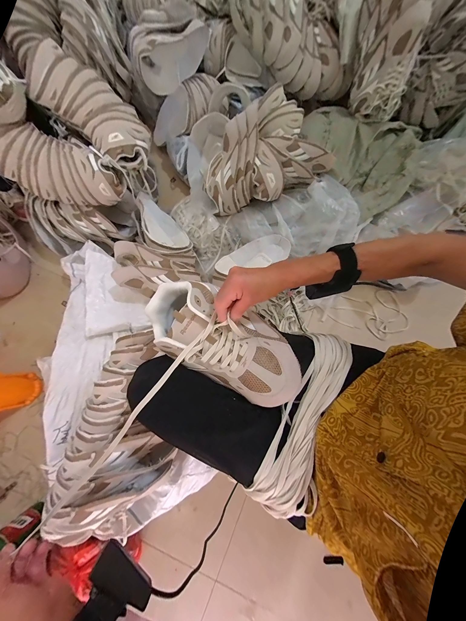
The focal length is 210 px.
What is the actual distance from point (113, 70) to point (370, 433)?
49.27 inches

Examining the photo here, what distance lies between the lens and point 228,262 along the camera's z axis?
28.56 inches

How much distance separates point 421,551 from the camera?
16.1cm

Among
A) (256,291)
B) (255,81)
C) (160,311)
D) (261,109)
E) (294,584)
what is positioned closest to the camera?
(256,291)

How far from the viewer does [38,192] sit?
0.63 metres

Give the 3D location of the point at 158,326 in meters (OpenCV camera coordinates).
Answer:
(-0.130, 0.028, 0.371)

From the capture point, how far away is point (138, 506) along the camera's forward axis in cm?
50.2

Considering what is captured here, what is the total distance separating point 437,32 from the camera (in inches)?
28.38

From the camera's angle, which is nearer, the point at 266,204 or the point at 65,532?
the point at 65,532

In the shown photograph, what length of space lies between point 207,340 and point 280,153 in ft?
2.03

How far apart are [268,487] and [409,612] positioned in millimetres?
162

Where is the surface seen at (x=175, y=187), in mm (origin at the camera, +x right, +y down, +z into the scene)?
(-230, -496, 854)

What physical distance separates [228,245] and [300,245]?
0.25m

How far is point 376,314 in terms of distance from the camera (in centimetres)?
74.5

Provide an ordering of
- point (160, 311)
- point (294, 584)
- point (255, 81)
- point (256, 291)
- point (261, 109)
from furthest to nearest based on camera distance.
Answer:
point (255, 81)
point (261, 109)
point (294, 584)
point (160, 311)
point (256, 291)

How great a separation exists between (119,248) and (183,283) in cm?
39.2

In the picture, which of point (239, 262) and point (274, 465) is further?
point (239, 262)

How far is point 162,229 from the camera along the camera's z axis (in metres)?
0.75

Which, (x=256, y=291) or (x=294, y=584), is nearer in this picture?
(x=256, y=291)

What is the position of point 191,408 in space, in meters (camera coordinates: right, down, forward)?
(-0.063, 0.148, 0.322)

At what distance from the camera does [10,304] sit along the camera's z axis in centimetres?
78.4

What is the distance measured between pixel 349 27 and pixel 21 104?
38.51 inches

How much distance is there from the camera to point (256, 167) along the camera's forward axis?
0.63 metres
